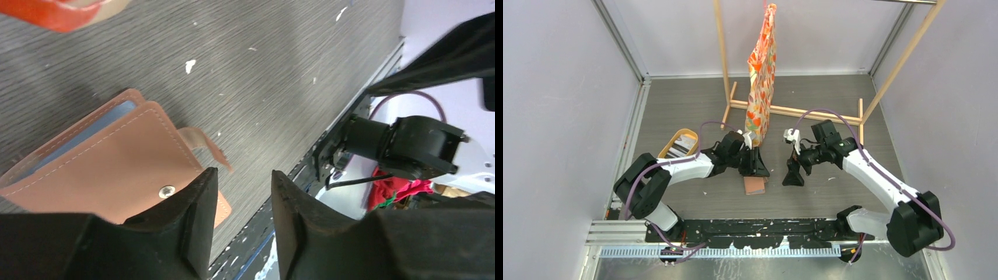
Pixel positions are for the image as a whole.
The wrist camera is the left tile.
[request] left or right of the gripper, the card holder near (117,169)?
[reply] With the gripper as reference, the card holder near (117,169) sits to the left.
